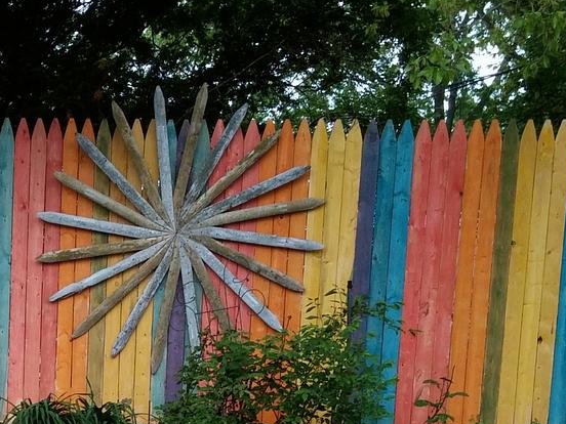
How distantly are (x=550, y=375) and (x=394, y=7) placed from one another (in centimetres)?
455

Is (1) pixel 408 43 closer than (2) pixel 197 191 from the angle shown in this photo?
No

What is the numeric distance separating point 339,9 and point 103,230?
437cm

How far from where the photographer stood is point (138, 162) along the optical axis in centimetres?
486

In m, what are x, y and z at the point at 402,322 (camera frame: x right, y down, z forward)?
(0.70, 0.65, 4.84)

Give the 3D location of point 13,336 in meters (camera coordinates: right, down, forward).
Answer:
(-1.64, 0.76, 4.84)

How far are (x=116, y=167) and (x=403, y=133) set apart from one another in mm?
1712

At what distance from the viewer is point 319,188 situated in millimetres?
4925

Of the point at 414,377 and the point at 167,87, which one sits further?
the point at 167,87

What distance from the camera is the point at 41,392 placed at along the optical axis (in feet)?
15.9

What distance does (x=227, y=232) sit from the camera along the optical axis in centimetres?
489

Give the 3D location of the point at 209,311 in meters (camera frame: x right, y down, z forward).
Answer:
(-0.44, 0.61, 4.92)

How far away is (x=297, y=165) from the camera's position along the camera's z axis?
493 centimetres

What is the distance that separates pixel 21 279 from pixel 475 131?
2829mm

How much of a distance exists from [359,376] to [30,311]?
6.60 ft

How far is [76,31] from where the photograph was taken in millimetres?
7566

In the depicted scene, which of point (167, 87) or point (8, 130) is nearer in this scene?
point (8, 130)

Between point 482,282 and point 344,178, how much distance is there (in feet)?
3.33

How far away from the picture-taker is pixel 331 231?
4917 millimetres

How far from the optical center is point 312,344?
4.34 metres

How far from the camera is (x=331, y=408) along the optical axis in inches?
175
